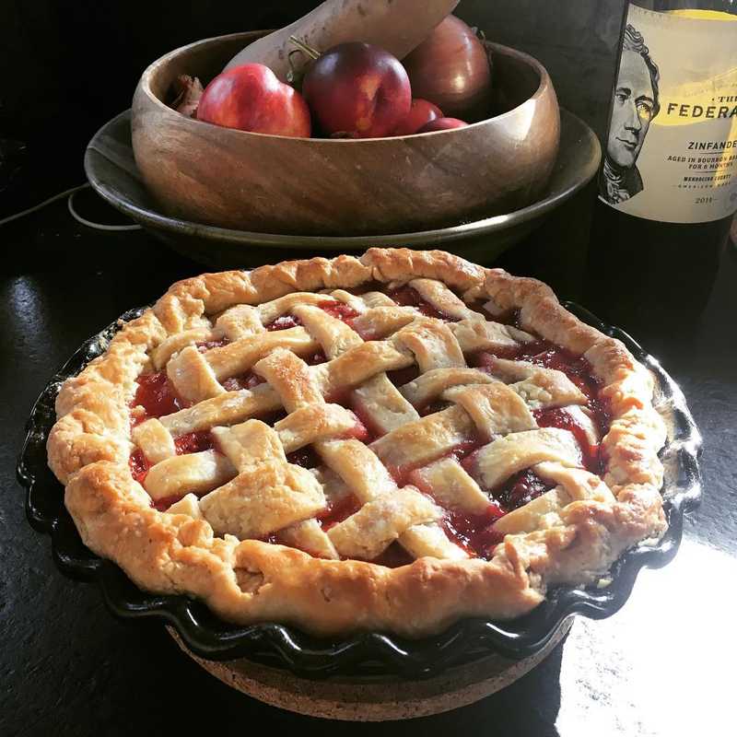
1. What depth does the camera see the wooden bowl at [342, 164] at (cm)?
About 67.4 cm
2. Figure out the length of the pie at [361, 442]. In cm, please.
About 26.6 cm
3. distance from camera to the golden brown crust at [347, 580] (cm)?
About 48.3 cm
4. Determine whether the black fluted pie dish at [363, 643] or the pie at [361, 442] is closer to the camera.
The black fluted pie dish
